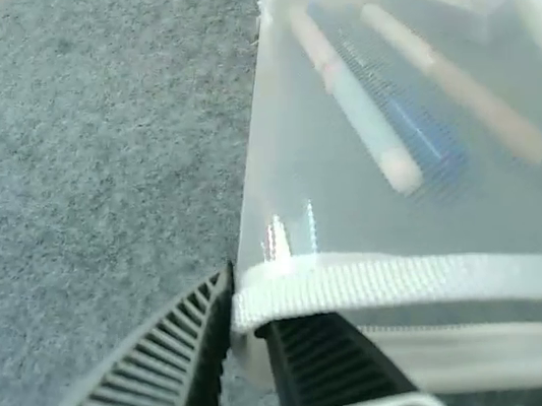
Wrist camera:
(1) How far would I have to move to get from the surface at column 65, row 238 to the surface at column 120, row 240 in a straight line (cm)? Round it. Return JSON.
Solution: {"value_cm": 3}
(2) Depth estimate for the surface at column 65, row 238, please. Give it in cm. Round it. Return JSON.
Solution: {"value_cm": 24}
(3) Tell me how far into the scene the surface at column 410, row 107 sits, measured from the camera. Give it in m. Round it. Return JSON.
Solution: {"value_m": 0.20}
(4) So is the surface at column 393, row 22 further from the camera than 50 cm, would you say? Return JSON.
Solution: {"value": false}
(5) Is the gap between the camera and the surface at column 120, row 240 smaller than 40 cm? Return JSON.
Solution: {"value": true}
